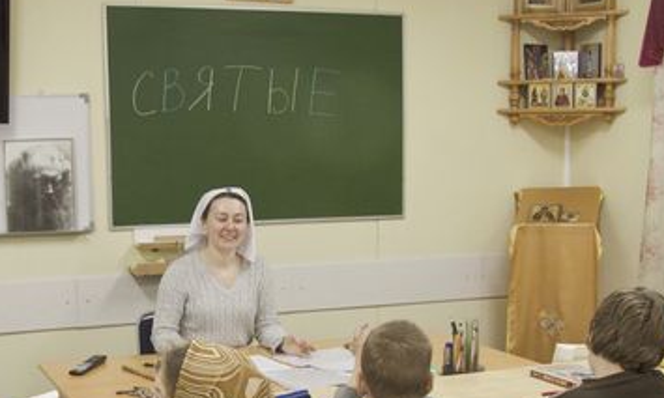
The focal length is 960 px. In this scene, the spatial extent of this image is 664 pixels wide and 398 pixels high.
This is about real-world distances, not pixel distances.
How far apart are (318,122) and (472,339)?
76.4 inches

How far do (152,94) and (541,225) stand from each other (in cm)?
221

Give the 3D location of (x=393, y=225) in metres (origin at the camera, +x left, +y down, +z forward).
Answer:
(-0.34, 0.15, 5.30)

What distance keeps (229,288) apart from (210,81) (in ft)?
4.35

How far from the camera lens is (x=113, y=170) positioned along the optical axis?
4568mm

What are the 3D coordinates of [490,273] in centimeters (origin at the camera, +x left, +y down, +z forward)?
(-92, 44, 560)

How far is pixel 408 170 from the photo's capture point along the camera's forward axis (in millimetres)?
5327

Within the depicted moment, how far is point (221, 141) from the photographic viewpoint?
15.8ft

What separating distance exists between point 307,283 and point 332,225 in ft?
1.11

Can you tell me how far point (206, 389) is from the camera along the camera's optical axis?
1.62 m

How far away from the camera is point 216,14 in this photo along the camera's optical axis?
4751 millimetres

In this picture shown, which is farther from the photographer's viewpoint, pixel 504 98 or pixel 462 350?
pixel 504 98

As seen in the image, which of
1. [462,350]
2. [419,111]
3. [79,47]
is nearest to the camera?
[462,350]

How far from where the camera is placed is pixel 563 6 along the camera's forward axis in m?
5.54

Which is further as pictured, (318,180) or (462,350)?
(318,180)

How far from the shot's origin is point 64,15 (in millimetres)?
4432

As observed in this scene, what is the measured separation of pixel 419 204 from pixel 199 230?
179 cm

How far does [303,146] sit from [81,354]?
1.56 meters

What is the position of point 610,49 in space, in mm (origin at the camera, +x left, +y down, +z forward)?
(-1491, -799, 5321)

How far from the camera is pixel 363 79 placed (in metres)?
5.17

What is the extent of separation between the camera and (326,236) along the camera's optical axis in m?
5.10

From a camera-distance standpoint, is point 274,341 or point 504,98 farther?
point 504,98

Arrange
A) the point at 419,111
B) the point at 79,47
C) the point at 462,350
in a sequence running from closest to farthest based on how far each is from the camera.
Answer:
the point at 462,350, the point at 79,47, the point at 419,111
